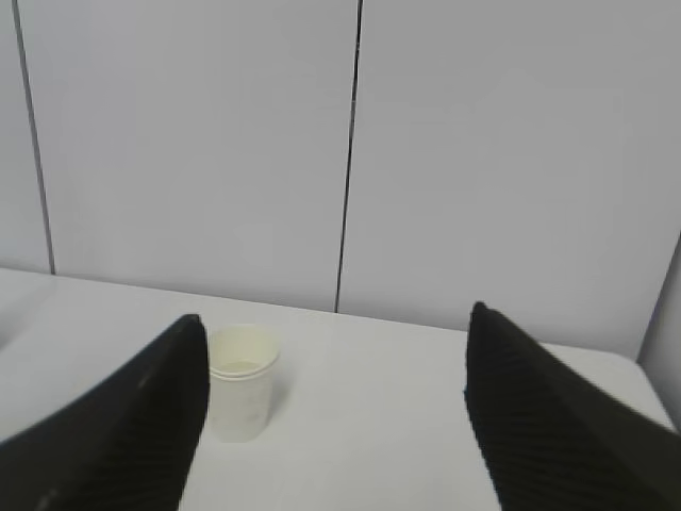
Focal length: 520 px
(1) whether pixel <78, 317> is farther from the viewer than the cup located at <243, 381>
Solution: Yes.
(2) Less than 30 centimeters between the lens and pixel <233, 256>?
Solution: No.
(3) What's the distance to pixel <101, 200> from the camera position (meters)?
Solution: I'd estimate 0.705 meters.
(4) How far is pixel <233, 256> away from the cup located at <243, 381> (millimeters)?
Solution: About 281 millimeters apart.
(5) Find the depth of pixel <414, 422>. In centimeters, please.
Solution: Looks like 52.7 centimeters.
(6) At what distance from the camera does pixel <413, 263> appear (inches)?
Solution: Its depth is about 26.7 inches.
